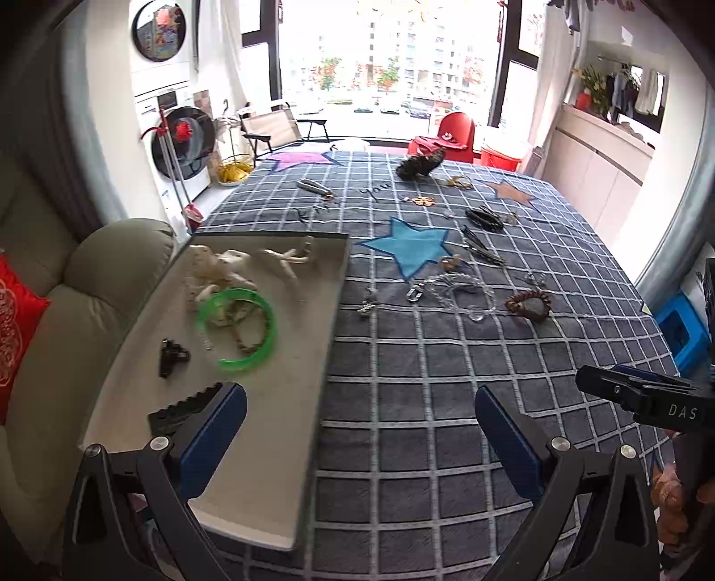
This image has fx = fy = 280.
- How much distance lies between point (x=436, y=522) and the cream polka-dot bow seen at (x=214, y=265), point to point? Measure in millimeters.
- roughly 300 mm
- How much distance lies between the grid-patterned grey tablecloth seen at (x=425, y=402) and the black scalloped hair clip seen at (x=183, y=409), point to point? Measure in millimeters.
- roughly 201 mm
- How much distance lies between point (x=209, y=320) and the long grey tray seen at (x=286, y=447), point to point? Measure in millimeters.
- roughly 137 mm
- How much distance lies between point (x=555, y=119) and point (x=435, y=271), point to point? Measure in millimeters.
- roughly 2254 mm
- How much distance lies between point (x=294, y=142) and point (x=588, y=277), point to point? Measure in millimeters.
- roughly 1828 mm
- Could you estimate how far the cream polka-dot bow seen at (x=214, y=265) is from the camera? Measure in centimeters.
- Somewhere near 25.4 cm.
